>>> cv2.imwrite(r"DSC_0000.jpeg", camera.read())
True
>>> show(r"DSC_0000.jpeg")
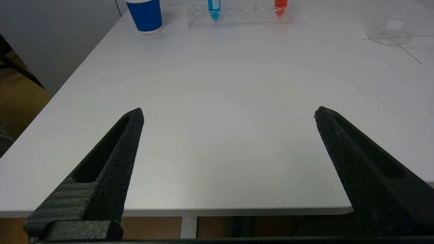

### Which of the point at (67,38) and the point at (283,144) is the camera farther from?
The point at (67,38).

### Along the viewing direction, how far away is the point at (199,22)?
0.521 meters.

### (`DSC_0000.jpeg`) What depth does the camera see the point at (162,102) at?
0.339 meters.

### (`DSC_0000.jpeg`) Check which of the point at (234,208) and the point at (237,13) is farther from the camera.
The point at (237,13).

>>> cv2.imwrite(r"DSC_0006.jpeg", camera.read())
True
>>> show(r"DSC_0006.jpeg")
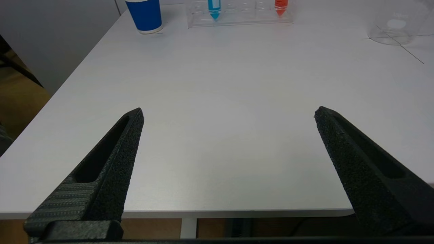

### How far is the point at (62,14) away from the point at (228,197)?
0.796 meters.

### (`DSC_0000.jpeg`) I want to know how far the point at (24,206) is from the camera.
0.233 meters.

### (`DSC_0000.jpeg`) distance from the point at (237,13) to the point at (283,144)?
0.381 meters.

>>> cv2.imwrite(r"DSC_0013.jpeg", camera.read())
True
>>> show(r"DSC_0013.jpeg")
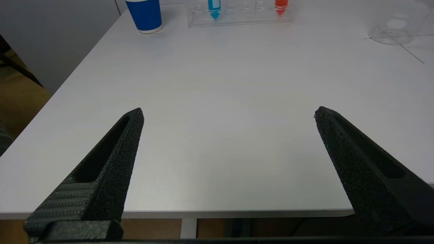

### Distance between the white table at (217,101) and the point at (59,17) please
0.693 meters.

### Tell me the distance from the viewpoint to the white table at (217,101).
0.328 meters.

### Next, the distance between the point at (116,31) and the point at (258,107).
0.413 meters.

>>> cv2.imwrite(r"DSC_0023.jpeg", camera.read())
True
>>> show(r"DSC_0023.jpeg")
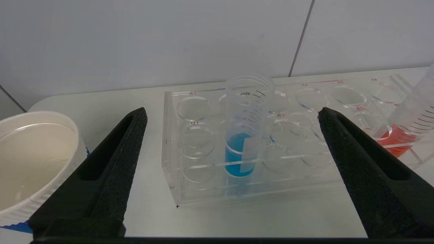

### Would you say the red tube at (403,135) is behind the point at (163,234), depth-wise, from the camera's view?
Nope.

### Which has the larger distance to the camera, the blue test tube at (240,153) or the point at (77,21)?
The point at (77,21).

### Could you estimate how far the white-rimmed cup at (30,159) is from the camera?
0.179 meters.

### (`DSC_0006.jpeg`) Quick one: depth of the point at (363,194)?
0.080 meters.

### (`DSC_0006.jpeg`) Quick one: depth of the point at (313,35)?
0.450 meters.

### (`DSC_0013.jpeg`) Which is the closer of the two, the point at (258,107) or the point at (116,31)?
The point at (258,107).

